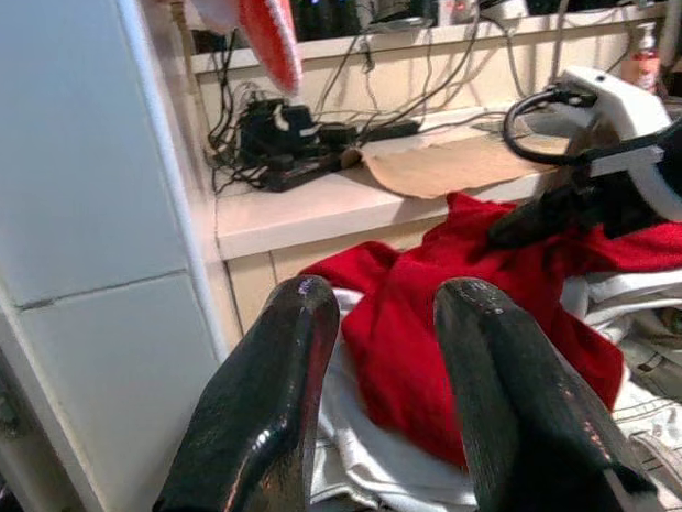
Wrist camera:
Please report the distance between the lens and pixel column 284, row 313.
Answer:
7.8 centimeters
Please report the distance between the lens and pixel column 507, row 175.
Answer:
72.1 centimeters
Please report the distance between the lens and pixel column 50, row 389.
Answer:
34.7 centimeters
Please report the distance between the lens and pixel column 503, row 279.
Answer:
30.7 centimeters
Please report the distance between the lens and pixel column 389, row 172.
Answer:
77.9 centimeters
Please report the distance between the lens and pixel column 74, row 477.
Answer:
38.5 centimeters
distance from pixel column 507, row 175 to pixel column 389, row 172?
Answer:
19.4 centimeters
